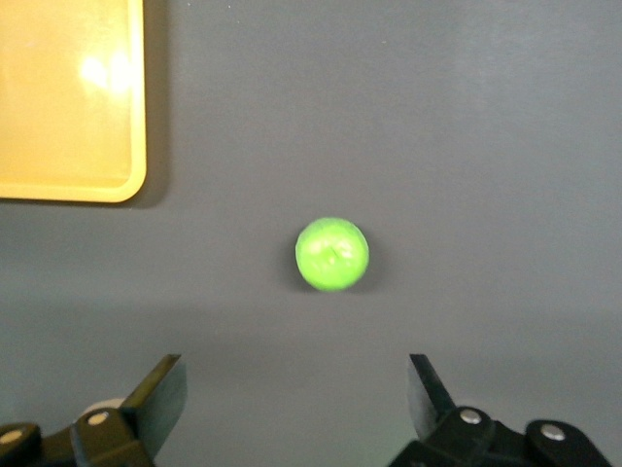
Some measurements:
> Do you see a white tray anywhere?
No
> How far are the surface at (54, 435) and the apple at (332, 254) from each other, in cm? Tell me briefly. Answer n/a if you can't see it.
Close to 26.6 cm.
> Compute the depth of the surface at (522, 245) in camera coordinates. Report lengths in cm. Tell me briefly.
About 41.2 cm.
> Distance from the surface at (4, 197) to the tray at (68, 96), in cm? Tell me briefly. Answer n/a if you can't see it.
Best guess: 12.9 cm.
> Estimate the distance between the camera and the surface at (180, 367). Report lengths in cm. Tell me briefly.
The camera is 14.8 cm from the surface at (180, 367).
